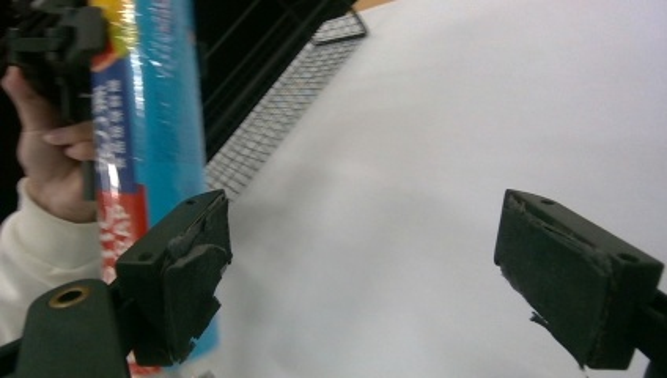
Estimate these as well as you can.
Of the two, point <606, 317> and point <417, 82>, the one nearest the camera is point <606, 317>.
The estimated depth of the box at <147, 111> from the camera is 18.3 cm.
Of point <49, 293> and point <260, 166>, the one nearer the lens is point <49, 293>.
Looking through the camera, point <596, 298> is about 6.3 cm away.
Point <191, 336> has a depth from the camera of 7.3 cm.
From the viewpoint of this photo, point <326, 281> is 26.6 cm away.
